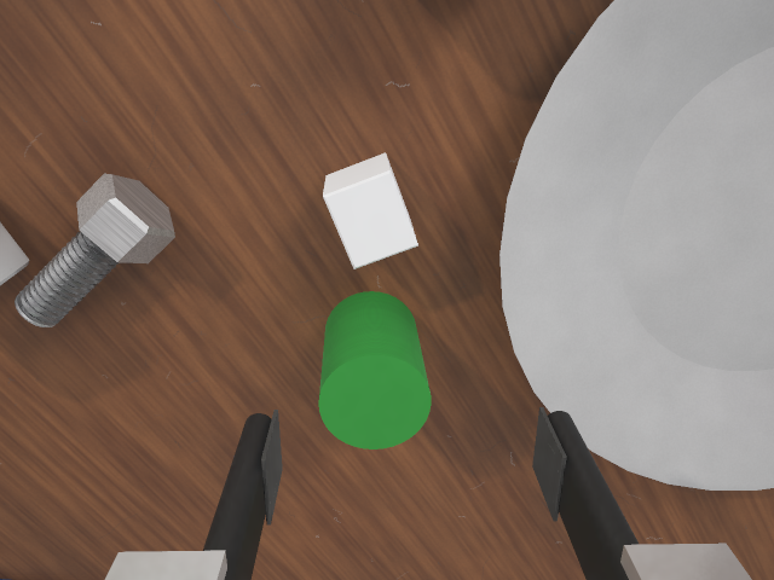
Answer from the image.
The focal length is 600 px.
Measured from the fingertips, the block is 7.4 cm away.
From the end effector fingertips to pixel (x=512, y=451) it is 13.4 cm.
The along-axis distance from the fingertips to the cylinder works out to 4.6 cm.
